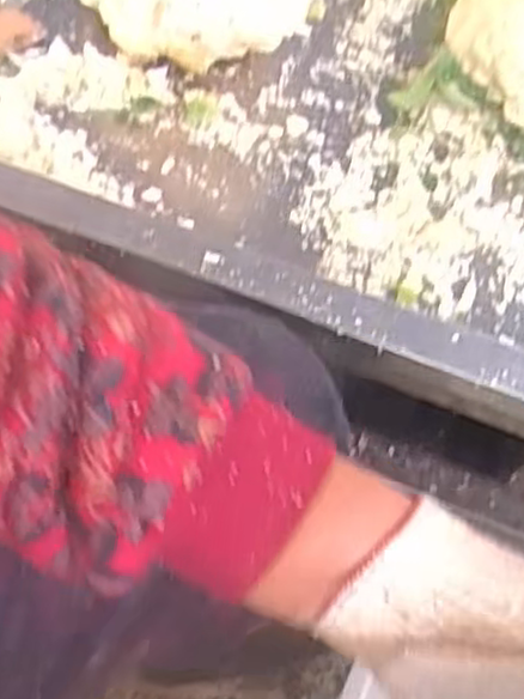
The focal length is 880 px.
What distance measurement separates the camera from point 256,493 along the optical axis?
1.032 ft

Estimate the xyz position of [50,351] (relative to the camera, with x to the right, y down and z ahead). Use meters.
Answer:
(-0.074, 0.001, 0.304)

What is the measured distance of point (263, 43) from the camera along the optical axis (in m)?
0.635

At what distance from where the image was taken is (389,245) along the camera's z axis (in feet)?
2.001

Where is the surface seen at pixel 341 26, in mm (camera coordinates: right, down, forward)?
(68, -275, 749)

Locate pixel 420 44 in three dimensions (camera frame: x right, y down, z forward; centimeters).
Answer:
(13.4, -25.7, 74.4)

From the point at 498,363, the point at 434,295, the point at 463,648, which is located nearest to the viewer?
the point at 463,648

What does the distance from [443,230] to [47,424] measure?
39.6 cm

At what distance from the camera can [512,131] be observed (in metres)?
0.684

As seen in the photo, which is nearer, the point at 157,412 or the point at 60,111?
the point at 157,412

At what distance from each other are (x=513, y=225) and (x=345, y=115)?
0.159m

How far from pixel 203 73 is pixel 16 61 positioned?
144mm

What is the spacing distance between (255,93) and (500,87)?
18.6 cm

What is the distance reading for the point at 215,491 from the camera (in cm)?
31.4

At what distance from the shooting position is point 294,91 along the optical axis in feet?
2.292

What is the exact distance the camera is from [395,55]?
73.4cm

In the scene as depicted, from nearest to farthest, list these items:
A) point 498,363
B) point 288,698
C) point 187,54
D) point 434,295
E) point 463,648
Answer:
point 463,648 → point 498,363 → point 434,295 → point 187,54 → point 288,698

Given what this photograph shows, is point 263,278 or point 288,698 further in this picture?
point 288,698

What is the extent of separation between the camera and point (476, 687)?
0.302 meters

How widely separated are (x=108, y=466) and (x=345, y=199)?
0.375 m

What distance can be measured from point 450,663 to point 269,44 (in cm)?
47.4

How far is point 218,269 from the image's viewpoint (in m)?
0.511

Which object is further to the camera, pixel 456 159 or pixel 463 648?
pixel 456 159
